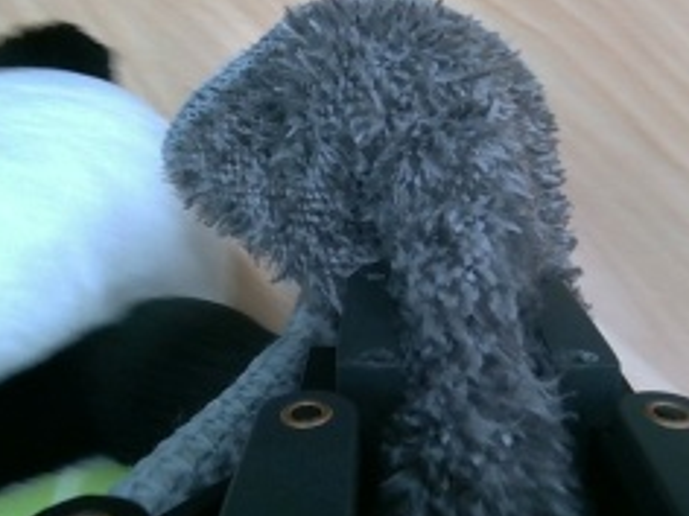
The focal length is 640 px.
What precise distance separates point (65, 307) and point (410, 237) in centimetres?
8.7

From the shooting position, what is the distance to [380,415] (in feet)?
0.253

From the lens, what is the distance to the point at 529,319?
3.27 inches

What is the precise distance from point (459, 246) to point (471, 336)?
13mm

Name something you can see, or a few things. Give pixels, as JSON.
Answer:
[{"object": "grey fuzzy cloth", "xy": [424, 202]}]

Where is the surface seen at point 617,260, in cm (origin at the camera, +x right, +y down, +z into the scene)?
(9.3, 0.1, 20.8)

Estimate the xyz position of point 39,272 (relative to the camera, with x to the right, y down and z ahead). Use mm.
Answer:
(-63, 3, 137)

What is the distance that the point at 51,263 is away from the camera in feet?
0.453

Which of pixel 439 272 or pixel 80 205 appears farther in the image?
pixel 80 205

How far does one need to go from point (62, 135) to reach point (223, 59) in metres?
0.113

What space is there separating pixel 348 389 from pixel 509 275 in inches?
1.03

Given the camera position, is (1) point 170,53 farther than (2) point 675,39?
Yes

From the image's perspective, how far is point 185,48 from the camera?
10.08 inches

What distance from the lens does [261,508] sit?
5.7 cm

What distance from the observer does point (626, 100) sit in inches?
8.84

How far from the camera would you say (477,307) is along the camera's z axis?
79mm

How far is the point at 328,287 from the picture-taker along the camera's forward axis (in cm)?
10.2

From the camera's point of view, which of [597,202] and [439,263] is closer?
[439,263]
